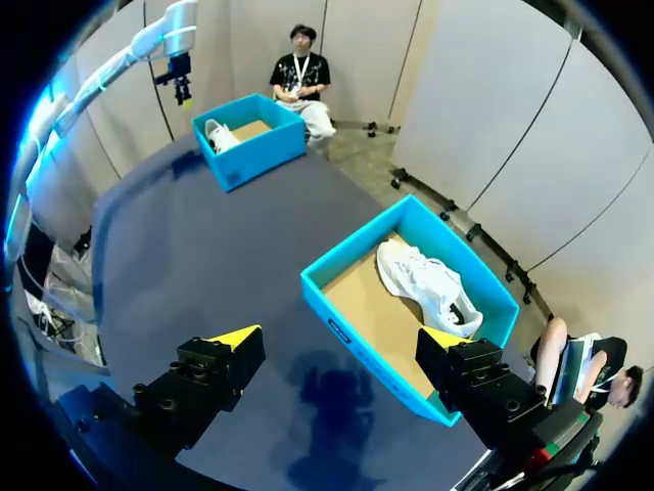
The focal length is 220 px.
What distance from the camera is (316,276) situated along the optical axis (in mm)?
382

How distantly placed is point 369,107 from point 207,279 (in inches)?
92.02

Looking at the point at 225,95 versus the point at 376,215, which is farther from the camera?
the point at 225,95

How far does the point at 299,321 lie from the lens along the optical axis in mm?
433

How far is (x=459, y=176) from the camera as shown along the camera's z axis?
1.426 metres

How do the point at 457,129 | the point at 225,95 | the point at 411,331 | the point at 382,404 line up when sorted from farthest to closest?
the point at 225,95 → the point at 457,129 → the point at 411,331 → the point at 382,404

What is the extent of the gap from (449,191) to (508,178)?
0.548 metres

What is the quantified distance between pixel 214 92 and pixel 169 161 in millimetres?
1172

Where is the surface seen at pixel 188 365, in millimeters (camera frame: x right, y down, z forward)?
(-61, 46, 61)

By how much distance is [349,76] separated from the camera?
159.5 cm

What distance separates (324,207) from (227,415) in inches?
22.76

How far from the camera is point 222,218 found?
530mm

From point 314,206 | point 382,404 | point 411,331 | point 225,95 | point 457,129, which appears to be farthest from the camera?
point 225,95

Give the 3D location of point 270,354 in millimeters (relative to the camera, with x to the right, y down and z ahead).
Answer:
(-145, 212, 391)

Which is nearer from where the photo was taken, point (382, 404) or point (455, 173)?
point (382, 404)

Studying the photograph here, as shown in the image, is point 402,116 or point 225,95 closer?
point 225,95

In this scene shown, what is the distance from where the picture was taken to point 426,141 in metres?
1.406

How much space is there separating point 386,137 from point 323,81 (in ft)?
3.436

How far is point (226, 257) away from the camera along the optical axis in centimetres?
48.0

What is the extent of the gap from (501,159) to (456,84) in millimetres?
591

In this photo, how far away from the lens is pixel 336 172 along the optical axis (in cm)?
65.9

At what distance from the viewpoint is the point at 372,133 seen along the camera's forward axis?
214.0cm

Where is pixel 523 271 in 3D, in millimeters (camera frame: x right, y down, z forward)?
(1722, 188, 1477)
